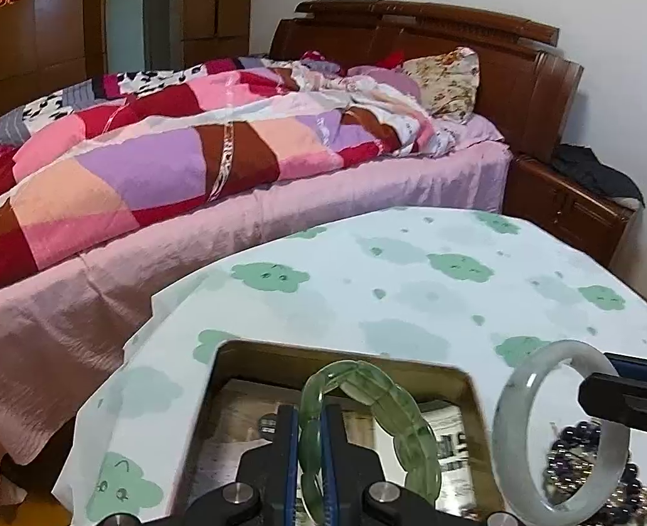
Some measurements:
Find the distance between the open tin box near x=463, y=387 and the camera. Use a full sentence.
Answer: Along the camera's viewing axis, the open tin box near x=463, y=387 is 213 mm out.
Find the distance between the cloud-print tablecloth near x=427, y=272 and the camera. Use a full sentence.
Answer: Along the camera's viewing axis, the cloud-print tablecloth near x=427, y=272 is 362 mm out.
Find the distance between pixel x=204, y=289 and the camera. Use a full sentence.
Answer: Along the camera's viewing axis, pixel x=204, y=289 is 305 mm out.
